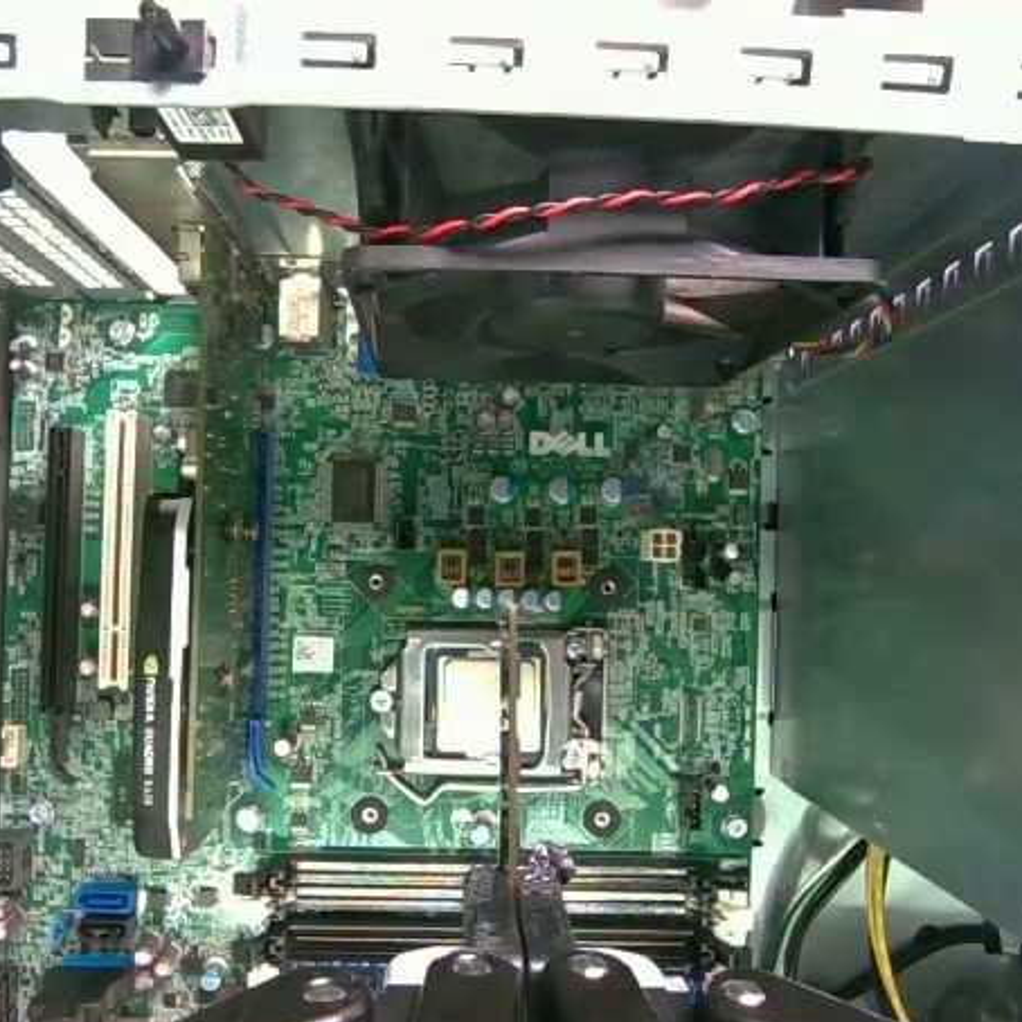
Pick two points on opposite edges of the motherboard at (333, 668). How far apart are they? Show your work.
Real span ≈ 24.4 cm
Opposite edges: (3, 659), (755, 680)
Apparent span = √((755 - 3)² + (680 - 659)²) = 752 px
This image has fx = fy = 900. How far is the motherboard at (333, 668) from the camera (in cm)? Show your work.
Distance = focal length × real span / apparent span = 900 × 24.4 / 752 = 29.2 cm
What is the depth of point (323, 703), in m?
0.288
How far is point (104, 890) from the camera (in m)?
0.278
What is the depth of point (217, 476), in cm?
22.8
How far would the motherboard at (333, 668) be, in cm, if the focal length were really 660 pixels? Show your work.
Distance = focal length × real span / apparent span = 660 × 24.4 / 752 = 21.4 cm
